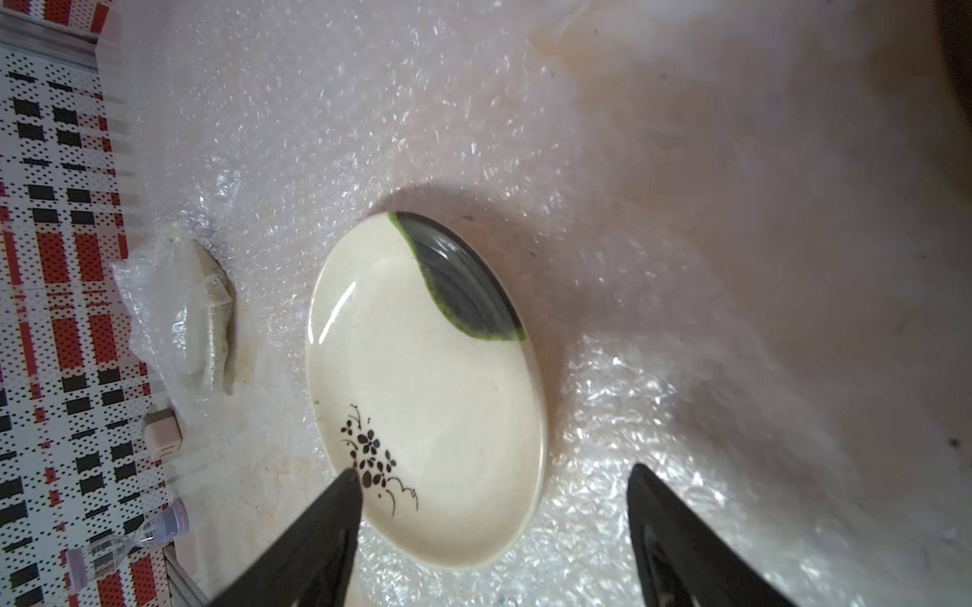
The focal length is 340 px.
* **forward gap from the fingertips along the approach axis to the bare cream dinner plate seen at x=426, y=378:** 7.0 cm
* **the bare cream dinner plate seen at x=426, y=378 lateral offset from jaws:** 3.1 cm left
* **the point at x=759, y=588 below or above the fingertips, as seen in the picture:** below
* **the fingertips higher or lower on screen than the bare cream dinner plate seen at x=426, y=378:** lower
